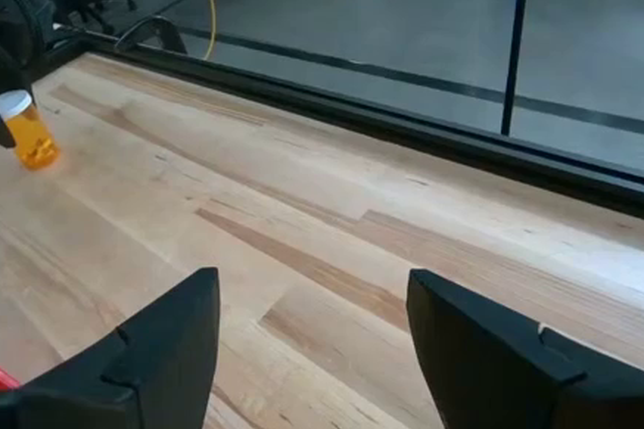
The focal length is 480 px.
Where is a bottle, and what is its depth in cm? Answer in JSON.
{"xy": [36, 146], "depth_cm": 46.3}
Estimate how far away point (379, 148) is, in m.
0.385
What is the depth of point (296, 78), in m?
2.294
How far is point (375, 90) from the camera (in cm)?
207.6
